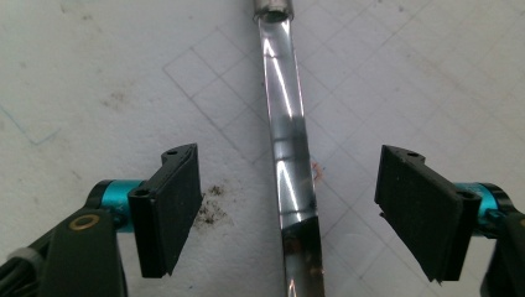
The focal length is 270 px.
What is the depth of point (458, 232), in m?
0.065
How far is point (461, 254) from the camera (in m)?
0.066
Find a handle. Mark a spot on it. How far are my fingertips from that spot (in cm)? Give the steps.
Where the fingertips would meet: pixel (285, 166), depth: about 11.4 cm
Handle: pixel (285, 142), depth: about 12.9 cm
Forward = object depth - fingertip depth = 12.9 - 11.4 = 1.5 cm
Right of the fingertips: about 0.1 cm
Down from the fingertips: about -1.0 cm
Straight-line distance = sqrt(forward^2 + right^2 + down^2) = sqrt(1.5^2 + 0.1^2 + (-1.0)^2) = 1.8 cm
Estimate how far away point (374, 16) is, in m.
0.165
